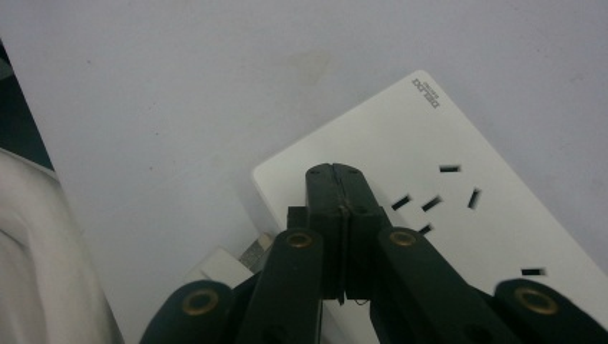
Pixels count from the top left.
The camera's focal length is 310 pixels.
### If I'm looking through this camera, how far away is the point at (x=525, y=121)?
145mm

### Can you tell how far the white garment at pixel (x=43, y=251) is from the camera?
169mm

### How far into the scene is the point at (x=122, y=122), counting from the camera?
160mm

